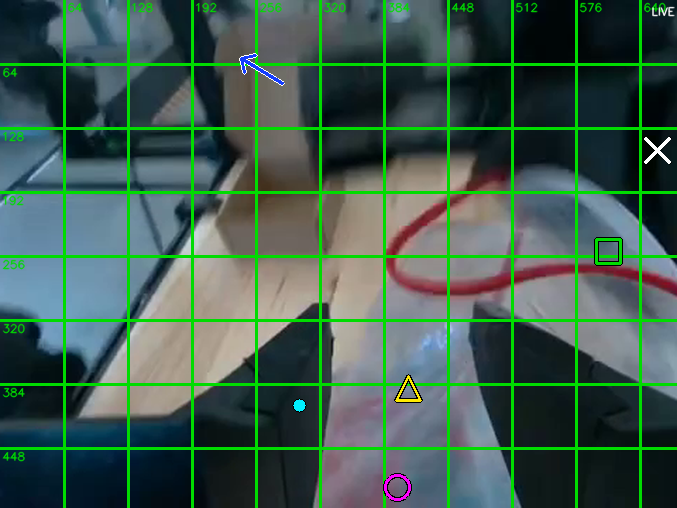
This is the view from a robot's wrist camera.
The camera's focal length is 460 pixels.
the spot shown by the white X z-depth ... 124 mm
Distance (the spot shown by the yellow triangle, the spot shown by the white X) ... 252 mm
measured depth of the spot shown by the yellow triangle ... 338 mm
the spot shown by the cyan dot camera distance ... 71 mm
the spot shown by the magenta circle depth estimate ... 289 mm
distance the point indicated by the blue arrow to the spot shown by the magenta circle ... 438 mm
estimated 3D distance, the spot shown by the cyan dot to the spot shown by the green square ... 107 mm
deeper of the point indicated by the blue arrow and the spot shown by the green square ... The point indicated by the blue arrow
